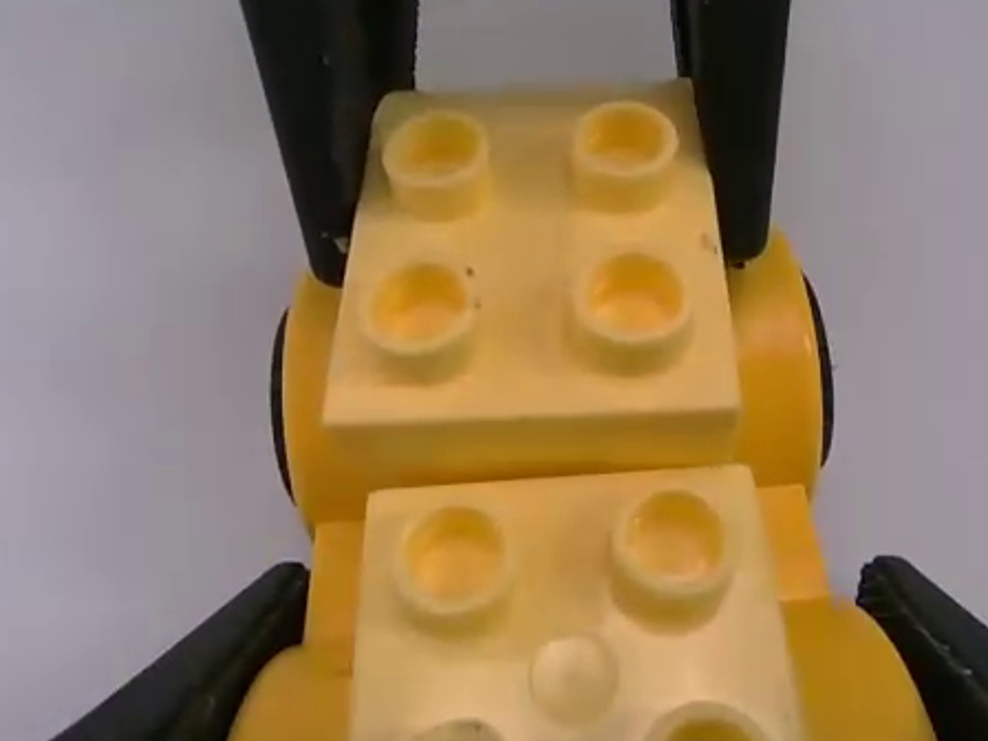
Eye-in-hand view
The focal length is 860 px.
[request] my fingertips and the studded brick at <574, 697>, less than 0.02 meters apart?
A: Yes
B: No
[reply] B
